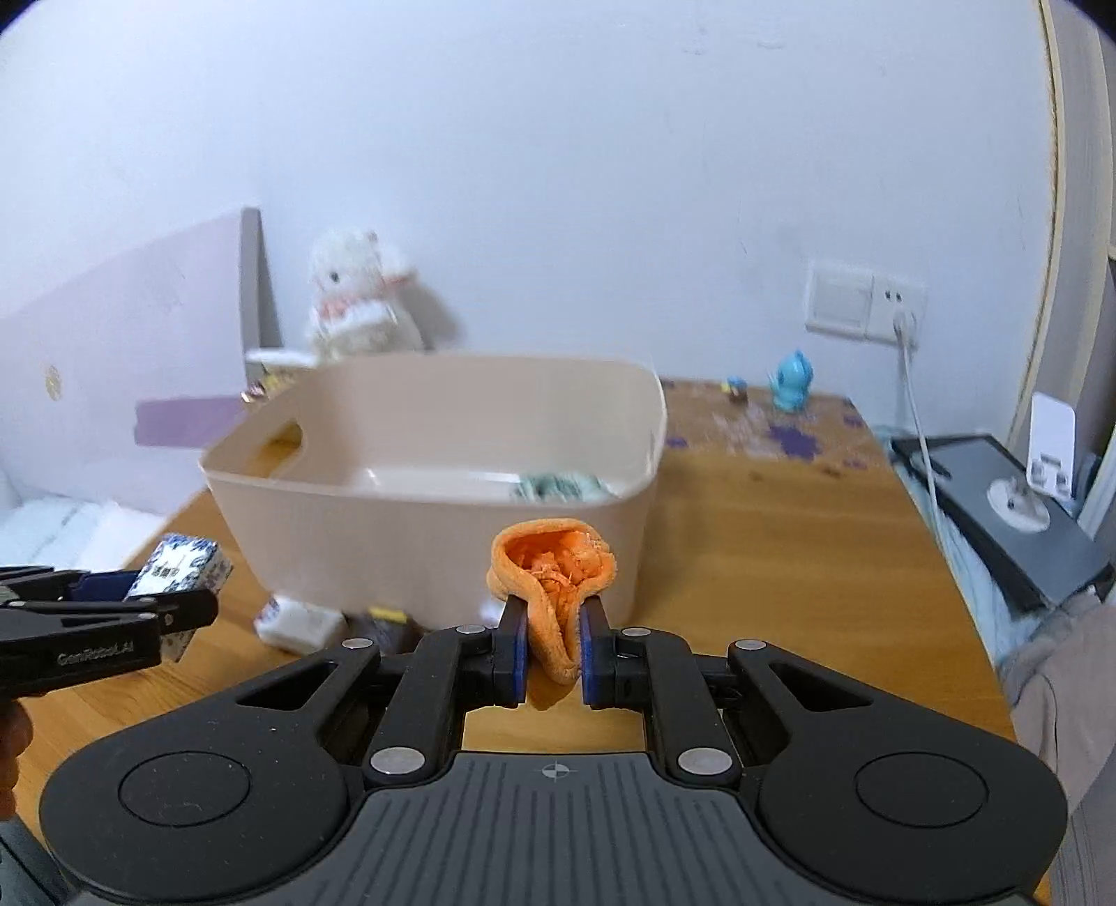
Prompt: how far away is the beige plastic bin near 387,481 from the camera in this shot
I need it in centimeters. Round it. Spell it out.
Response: forty-seven centimetres

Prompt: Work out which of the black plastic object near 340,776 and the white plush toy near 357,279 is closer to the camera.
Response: the black plastic object

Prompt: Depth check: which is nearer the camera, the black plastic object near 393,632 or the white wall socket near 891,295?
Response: the black plastic object

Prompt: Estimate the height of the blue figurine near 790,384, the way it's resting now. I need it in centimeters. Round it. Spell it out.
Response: six centimetres

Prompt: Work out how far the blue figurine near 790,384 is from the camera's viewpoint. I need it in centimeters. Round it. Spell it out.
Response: fifty-six centimetres

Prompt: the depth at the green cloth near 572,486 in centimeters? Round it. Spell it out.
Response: thirty-seven centimetres

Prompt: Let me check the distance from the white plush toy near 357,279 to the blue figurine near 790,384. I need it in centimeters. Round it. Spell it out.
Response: fifty-three centimetres

